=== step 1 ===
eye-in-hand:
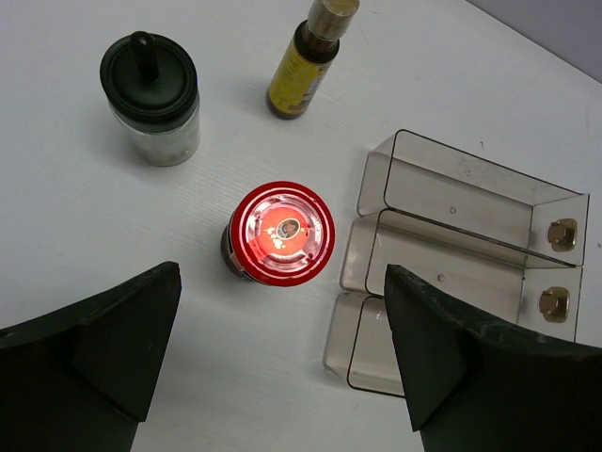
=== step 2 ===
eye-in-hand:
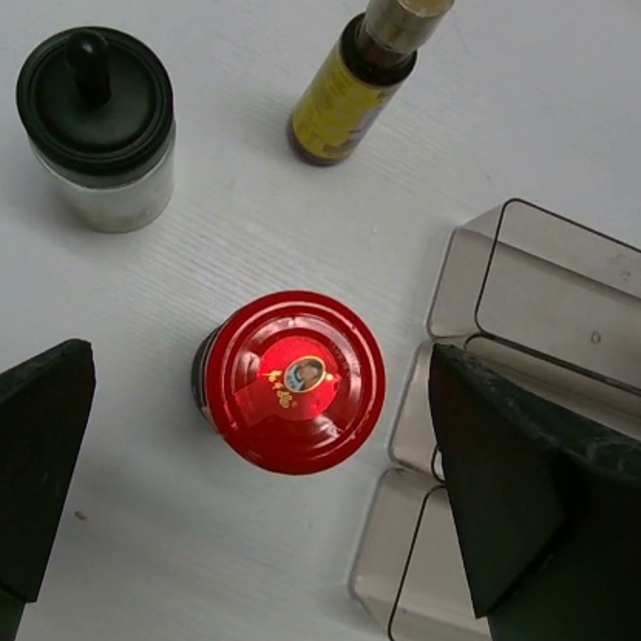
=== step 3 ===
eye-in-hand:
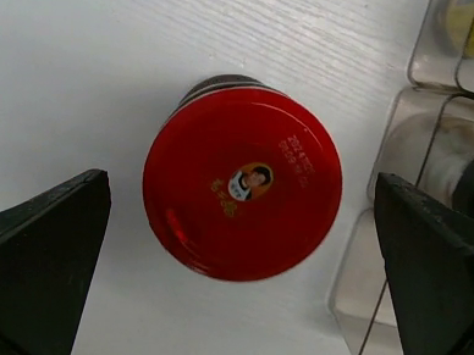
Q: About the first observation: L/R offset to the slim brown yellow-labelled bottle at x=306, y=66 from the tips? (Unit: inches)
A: right 0.5 in
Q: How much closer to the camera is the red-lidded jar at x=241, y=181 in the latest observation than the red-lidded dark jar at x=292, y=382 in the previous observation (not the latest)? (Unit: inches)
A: 2.3 in
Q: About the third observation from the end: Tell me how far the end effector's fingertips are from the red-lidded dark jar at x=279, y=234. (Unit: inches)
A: about 3.0 in
